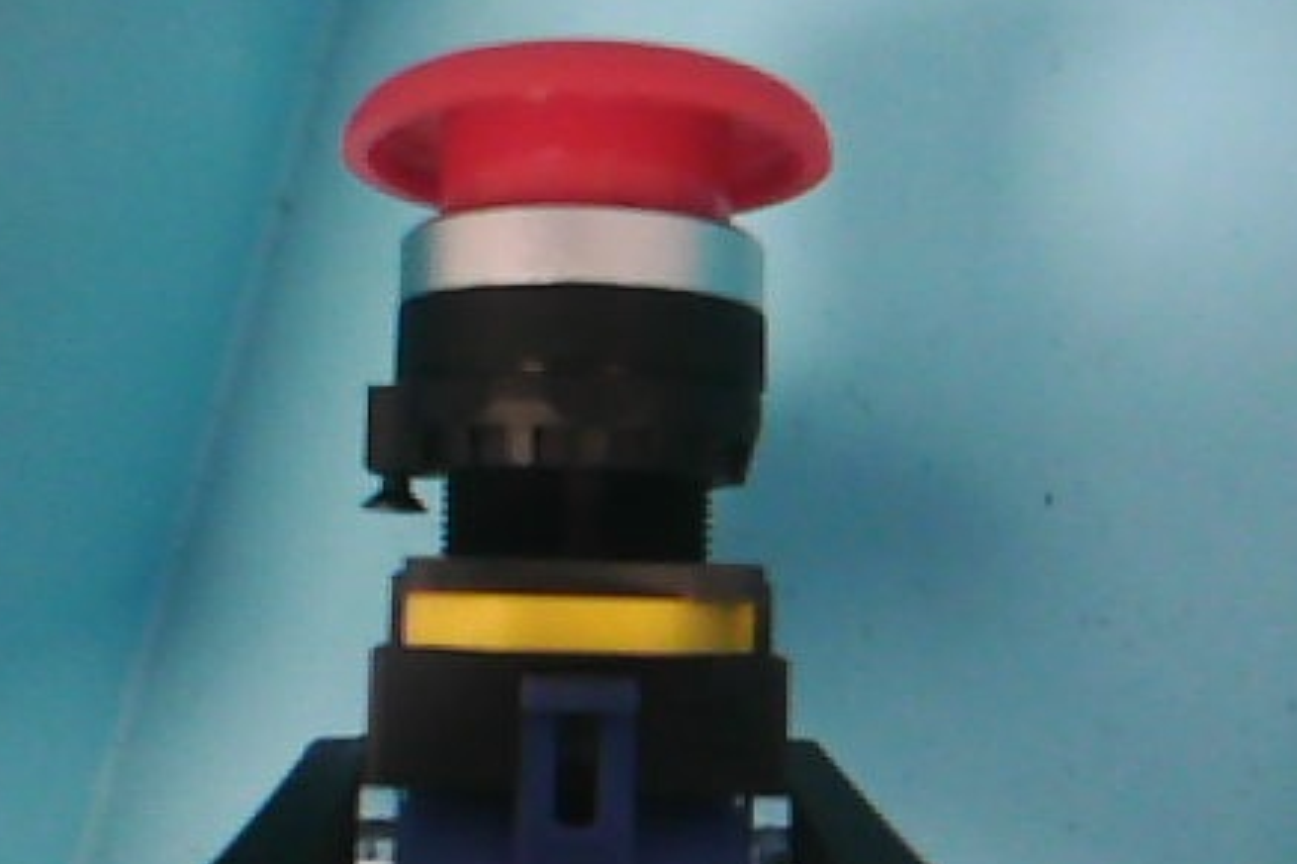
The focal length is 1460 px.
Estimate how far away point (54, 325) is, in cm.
17.0
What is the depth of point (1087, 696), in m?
0.170
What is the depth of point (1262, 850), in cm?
16.3
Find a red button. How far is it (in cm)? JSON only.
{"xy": [583, 126], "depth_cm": 11.0}
